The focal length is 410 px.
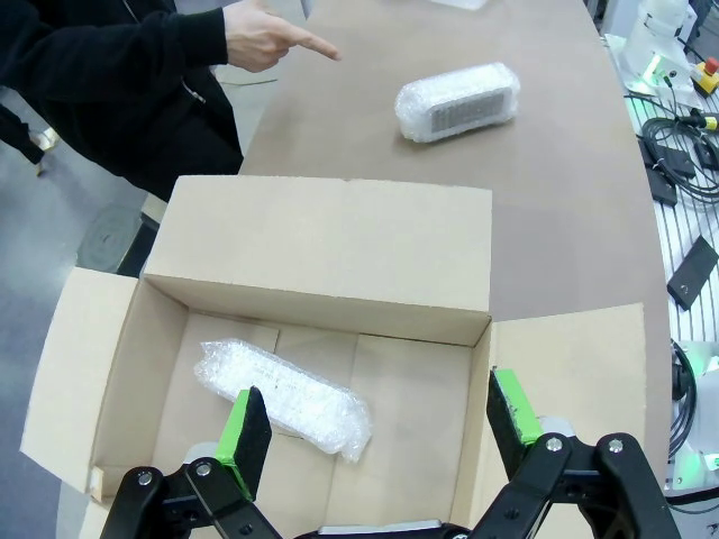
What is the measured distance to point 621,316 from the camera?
0.831 feet

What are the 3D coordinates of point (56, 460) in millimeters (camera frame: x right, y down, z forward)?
(-321, 199, 313)

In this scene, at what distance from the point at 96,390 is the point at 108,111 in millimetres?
444

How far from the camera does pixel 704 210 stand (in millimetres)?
583

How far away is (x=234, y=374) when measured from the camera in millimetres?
359

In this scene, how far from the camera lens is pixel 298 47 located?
67.3 centimetres

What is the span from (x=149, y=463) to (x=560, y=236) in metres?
0.570

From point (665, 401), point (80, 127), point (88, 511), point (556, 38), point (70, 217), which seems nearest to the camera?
point (88, 511)

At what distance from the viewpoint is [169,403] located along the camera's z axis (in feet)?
1.424

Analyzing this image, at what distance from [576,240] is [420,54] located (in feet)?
1.342

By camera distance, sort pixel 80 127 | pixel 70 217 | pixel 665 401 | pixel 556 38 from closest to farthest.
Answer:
1. pixel 665 401
2. pixel 80 127
3. pixel 556 38
4. pixel 70 217

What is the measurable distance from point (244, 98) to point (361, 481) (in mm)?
2094

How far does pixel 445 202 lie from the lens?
14.45 inches

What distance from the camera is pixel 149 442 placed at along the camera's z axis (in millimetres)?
407

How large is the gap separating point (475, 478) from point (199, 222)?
0.356m

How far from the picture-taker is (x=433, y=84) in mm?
478

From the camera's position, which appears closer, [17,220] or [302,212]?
[302,212]

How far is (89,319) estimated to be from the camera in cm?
37.2

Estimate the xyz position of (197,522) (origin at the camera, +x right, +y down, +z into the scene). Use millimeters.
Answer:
(-44, 68, 90)

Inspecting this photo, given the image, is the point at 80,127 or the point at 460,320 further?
the point at 80,127

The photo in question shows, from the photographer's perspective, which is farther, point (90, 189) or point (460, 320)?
point (90, 189)

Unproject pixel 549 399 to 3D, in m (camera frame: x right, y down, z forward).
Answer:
(0.143, 0.093, 0.270)

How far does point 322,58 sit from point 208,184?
1.237 ft
